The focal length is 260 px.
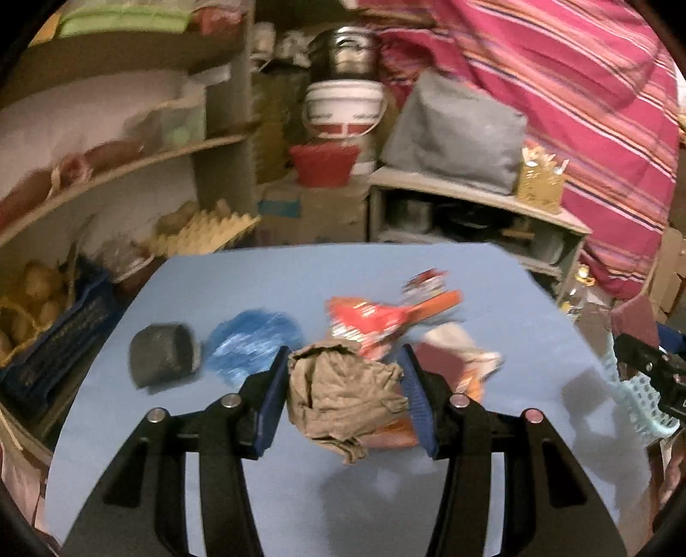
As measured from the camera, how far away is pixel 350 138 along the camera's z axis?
849 mm

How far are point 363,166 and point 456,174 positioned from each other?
1.127ft

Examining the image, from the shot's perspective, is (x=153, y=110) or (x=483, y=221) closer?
(x=153, y=110)

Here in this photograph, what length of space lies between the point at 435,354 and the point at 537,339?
0.183 metres

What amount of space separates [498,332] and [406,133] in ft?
2.592

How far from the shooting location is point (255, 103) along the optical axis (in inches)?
27.41

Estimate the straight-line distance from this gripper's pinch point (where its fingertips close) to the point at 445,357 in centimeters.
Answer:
14.7

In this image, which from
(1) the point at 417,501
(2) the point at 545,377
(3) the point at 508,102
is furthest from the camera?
(3) the point at 508,102

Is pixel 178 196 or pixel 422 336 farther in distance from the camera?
pixel 178 196

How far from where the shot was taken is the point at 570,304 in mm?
845

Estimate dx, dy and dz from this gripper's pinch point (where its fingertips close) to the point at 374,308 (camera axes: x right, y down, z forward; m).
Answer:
(0.031, -0.008, 0.127)

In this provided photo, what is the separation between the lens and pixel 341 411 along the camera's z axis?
0.087 metres

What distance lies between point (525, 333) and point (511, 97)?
39.10 inches

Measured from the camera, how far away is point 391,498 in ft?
0.505

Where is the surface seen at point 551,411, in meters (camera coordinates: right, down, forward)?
(0.227, 0.143, 0.194)

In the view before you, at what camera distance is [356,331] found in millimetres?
235

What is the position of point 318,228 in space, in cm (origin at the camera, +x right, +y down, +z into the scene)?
(-7.3, -15.3, 75.7)

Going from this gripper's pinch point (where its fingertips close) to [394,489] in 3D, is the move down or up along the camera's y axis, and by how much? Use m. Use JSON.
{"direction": "down", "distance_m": 0.132}

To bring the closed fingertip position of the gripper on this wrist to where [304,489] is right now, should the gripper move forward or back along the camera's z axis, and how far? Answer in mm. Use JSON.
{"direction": "forward", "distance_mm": 30}

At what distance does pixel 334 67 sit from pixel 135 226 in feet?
2.736

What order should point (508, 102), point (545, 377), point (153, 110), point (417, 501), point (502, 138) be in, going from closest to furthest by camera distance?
point (417, 501), point (545, 377), point (153, 110), point (502, 138), point (508, 102)

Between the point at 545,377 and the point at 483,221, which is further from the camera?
the point at 483,221

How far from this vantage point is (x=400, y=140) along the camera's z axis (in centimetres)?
85.0

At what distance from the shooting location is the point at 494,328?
31.1 cm

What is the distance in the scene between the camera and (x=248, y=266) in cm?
43.1

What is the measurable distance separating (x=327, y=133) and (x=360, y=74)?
25.9 centimetres

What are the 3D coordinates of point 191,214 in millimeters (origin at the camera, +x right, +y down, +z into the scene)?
(-498, -217, 745)
